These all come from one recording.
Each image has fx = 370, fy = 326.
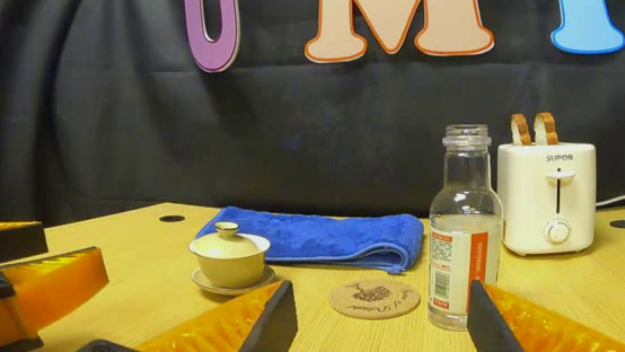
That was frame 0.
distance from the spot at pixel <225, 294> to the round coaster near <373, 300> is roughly 6.0 inches
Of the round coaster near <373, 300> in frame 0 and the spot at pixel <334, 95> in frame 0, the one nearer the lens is the round coaster near <373, 300> in frame 0.
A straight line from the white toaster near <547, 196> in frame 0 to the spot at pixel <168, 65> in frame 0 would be 31.5 inches long.
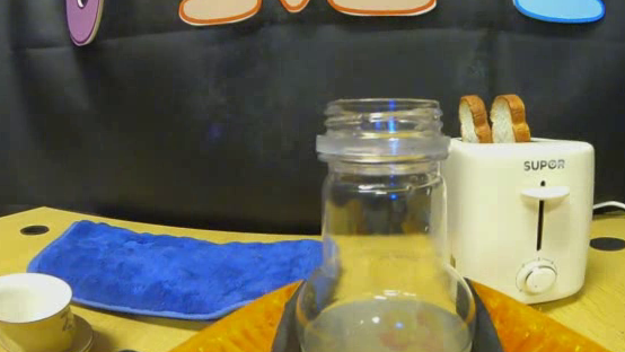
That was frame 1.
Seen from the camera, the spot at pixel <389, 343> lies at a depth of 3.5 inches.
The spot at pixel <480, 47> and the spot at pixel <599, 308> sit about 14.9 inches from each other.
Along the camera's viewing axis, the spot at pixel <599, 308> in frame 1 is 8.8 inches out.
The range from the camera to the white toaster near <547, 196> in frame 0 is 14.5 inches.
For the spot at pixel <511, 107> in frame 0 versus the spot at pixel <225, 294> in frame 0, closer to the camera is the spot at pixel <225, 294> in frame 0.
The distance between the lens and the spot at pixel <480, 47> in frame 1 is 15.7 inches.
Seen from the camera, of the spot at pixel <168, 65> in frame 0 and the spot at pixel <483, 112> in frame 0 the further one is the spot at pixel <168, 65> in frame 0.
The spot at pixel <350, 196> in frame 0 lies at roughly 27.7 inches from the camera.
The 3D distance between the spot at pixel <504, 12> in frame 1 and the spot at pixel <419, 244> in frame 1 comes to 17.7 inches.
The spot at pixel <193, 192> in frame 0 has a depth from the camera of 32.5 inches.
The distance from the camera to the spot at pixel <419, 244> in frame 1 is 3.7 inches.
